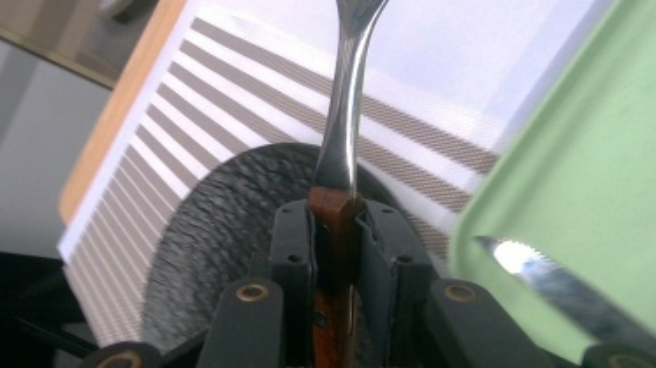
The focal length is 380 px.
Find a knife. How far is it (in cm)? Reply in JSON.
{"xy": [535, 268], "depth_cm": 16.4}
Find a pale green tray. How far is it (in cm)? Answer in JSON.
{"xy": [570, 198], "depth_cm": 16.2}
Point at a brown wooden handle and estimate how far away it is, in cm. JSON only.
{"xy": [335, 208], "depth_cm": 9.7}
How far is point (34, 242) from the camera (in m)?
1.35
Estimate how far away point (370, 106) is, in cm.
23.0
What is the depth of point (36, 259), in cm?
114.7
